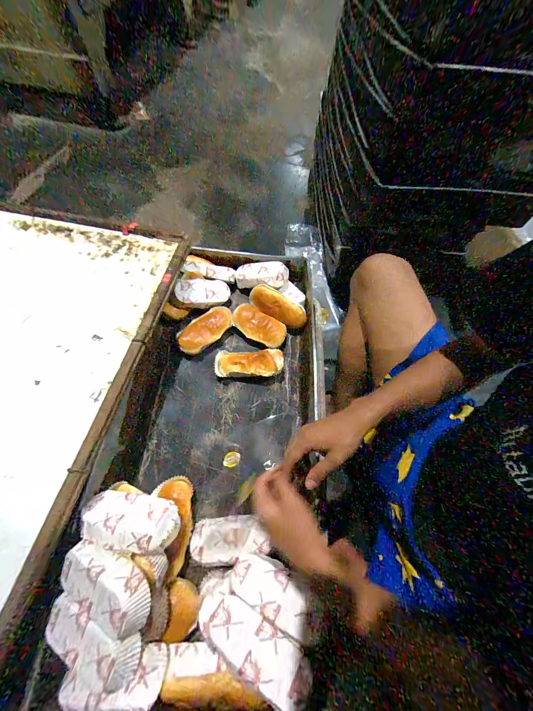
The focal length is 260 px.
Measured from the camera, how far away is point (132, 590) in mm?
325

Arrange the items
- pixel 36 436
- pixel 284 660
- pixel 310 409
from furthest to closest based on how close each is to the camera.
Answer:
1. pixel 310 409
2. pixel 36 436
3. pixel 284 660

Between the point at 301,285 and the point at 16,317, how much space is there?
608mm

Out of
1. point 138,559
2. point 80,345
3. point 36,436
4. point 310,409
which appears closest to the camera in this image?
point 138,559

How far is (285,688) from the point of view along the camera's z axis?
0.305 m

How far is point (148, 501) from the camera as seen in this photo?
0.402 m

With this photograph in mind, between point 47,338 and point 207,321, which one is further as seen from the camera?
point 207,321

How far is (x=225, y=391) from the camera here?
1.932 feet

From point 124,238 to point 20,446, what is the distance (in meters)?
0.441

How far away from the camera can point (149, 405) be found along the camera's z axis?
53.7cm

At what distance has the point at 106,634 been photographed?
31.6cm

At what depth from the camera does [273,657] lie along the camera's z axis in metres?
0.324

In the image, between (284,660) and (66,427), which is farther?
(66,427)

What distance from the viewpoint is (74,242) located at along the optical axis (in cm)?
56.9

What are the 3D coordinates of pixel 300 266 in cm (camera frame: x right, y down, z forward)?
(9.0, -23.8, 67.9)

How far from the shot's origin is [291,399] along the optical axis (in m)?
0.576

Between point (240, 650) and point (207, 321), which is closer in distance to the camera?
point (240, 650)

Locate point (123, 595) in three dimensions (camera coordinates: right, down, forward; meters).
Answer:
(-0.171, 0.287, 0.320)

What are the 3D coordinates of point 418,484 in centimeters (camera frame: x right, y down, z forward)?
(23.6, 19.9, 40.1)

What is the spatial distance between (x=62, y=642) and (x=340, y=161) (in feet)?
3.605

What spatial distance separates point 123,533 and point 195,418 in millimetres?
226

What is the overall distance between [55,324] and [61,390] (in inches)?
5.30

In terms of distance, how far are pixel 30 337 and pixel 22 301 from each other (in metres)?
0.091
